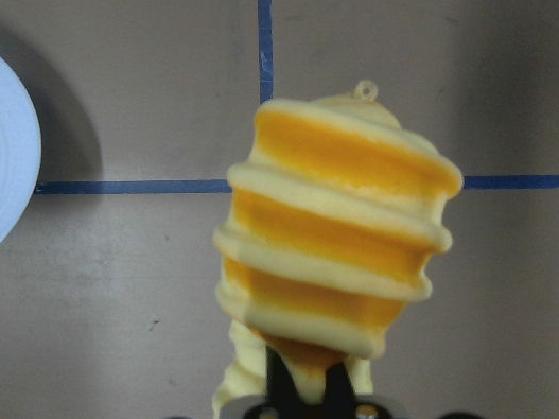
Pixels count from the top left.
What's the camera depth reading for point (474, 365), in cm? Round it. -> 39
Give the depth of point (414, 86) relative to the camera. Report lengths in cm. Round it. -> 35
Now find how far point (419, 19) is from point (233, 271). Report lengths in cm. Round it. -> 27
between point (233, 271) and point (141, 291) which is further from camera -> point (141, 291)
Quick check: how far is point (474, 365) from point (141, 291), in cm? Round it. -> 27
Please estimate how far point (154, 19) lies from point (139, 46). Report lengths in cm. Round it. -> 2
